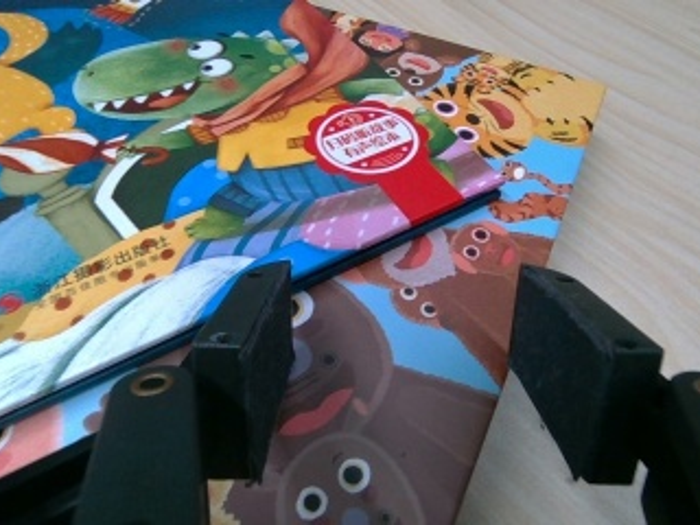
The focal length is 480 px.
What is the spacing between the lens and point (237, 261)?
0.10m

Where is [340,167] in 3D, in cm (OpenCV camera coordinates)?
(-0.3, -2.5, 12.5)

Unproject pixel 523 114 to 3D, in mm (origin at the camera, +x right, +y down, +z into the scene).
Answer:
(60, -51, 163)

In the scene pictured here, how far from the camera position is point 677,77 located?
210 millimetres

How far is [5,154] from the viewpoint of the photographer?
125 mm

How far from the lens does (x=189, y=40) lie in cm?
16.7

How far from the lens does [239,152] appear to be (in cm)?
13.1

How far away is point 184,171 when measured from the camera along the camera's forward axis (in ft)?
0.40

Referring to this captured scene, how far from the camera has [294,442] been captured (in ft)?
0.29

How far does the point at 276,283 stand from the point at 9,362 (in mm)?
53

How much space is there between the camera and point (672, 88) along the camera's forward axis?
0.21 meters

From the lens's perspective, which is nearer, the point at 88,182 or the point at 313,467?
the point at 313,467

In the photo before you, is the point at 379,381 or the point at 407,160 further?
the point at 407,160

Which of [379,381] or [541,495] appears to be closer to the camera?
[379,381]

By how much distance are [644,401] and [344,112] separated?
109 millimetres

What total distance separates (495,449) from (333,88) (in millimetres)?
117

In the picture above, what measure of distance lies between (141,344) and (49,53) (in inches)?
5.09

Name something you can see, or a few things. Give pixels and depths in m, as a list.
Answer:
- animal book (407, 362): 0.098 m
